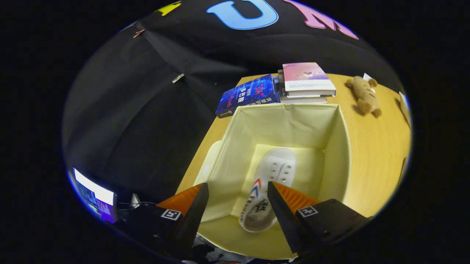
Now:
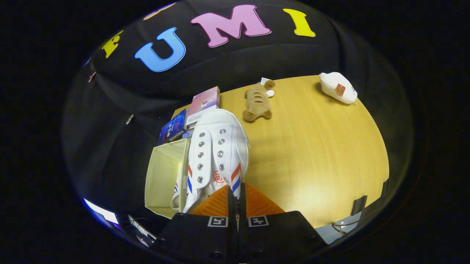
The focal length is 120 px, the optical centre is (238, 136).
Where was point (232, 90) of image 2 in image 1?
hidden
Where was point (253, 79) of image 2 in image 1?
[345, 71]
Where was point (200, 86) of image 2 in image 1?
[288, 57]
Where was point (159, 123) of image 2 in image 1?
[214, 89]
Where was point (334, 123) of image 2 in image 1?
out of view
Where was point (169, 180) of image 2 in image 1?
[241, 172]
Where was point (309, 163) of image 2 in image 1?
out of view
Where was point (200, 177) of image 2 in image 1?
moved
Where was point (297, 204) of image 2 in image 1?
out of view
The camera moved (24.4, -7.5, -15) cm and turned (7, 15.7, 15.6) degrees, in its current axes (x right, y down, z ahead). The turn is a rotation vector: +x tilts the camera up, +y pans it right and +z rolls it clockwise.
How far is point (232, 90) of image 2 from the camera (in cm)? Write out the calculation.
In image 1: hidden, so can't triangulate
Estimated depth ≈ 72.3 cm
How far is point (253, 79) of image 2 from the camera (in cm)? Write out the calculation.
In image 1: (345, 71)
Lens distortion: too large to triangulate
Estimated depth ≈ 67.5 cm
